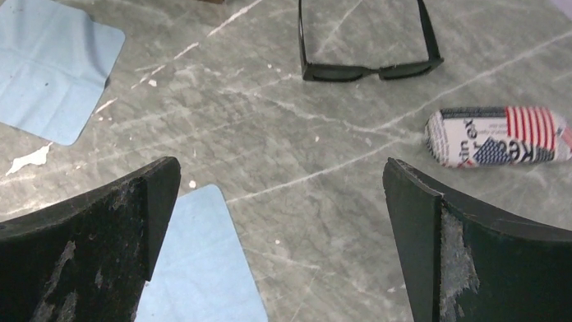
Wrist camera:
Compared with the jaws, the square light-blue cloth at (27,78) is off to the left.
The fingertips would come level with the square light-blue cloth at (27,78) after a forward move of 6.9 in.
